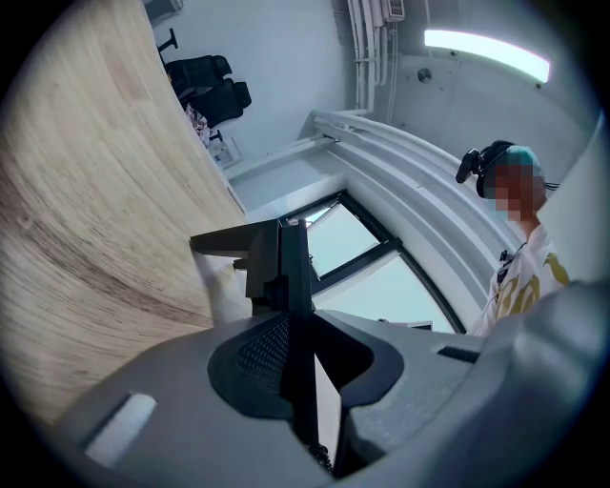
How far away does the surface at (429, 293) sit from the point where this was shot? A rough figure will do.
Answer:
roughly 99 centimeters
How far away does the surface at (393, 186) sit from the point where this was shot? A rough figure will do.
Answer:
roughly 131 centimeters
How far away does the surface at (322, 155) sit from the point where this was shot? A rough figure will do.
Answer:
roughly 193 centimeters
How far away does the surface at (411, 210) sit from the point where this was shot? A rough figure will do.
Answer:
roughly 112 centimeters
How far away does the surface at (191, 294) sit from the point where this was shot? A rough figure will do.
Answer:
roughly 10 centimeters
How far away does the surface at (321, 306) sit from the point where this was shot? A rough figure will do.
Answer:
roughly 117 centimeters
